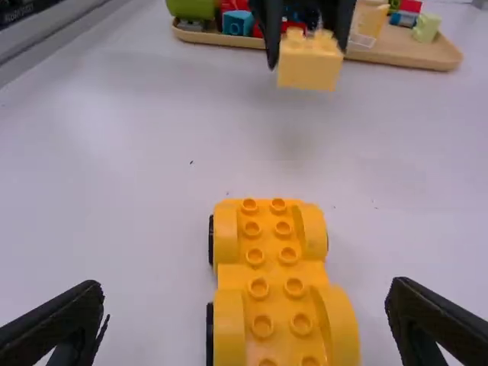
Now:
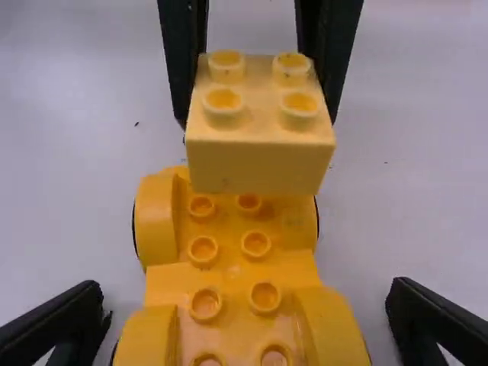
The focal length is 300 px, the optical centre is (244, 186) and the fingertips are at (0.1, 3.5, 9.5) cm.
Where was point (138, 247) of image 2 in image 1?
[214, 251]
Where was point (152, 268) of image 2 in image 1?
[222, 265]
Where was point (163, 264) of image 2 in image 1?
[230, 264]
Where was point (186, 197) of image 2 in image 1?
[242, 222]
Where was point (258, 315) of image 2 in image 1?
[291, 298]
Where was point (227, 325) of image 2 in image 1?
[272, 302]
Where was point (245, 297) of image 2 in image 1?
[282, 286]
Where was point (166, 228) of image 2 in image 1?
[233, 239]
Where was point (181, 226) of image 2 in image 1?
[240, 240]
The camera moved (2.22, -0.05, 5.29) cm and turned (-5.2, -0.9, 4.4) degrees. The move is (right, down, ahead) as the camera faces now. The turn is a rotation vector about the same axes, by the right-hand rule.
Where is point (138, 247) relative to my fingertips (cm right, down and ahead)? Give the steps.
Same point in image 1: (214, 251)
Lens distortion: small
Without the rotation = (214, 251) rotated by (5.2, 0.9, -4.4) degrees = (223, 225)
Disparity in x = 223 - 138 = 85 px
Pixels from centre = 223 - 244 = -21 px
Depth = (focal length × move right - pixels from centre × move ahead) / disparity = (300 × 2.22 - (-21) × 5.29) / 85 = (666 - (-111.09)) / 85 = 777.09 / 85 = 9.1 cm
Right of the camera = (x - centre x) × depth / focal length = (138 - 244) × 9.1 / 300 = -3.2 cm
Down from the camera = (y - centre y) × depth / focal length = (247 - 186) × 9.1 / 300 = 1.9 cm
Offset = (right, down, depth) - fingertips = (-3.2, 1.9, 9.1) - (0.1, 3.5, 9.5) = (-3.3, -1.6, -0.4) cm
Between the fingers? maybe
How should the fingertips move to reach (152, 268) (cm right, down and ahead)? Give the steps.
Same point in image 1: (222, 265)
Lens distortion: small
Without the rotation = (222, 265) rotated by (5.2, 0.9, -4.4) degrees = (232, 238)
Disparity in x = 232 - 152 = 80 px
Pixels from centre = 232 - 244 = -12 px
Depth = (focal length × move right - pixels from centre × move ahead) / disparity = (300 × 2.22 - (-12) × 5.29) / 80 = (666 - (-63.48)) / 80 = 729.48 / 80 = 9.1 cm
Right of the camera = (x - centre x) × depth / focal length = (152 - 244) × 9.1 / 300 = -2.8 cm
Down from the camera = (y - centre y) × depth / focal length = (268 - 186) × 9.1 / 300 = 2.5 cm
Offset = (right, down, depth) - fingertips = (-2.8, 2.5, 9.1) - (0.1, 3.5, 9.5) = (-2.9, -1.0, -0.4) cm
Between the fingers? maybe
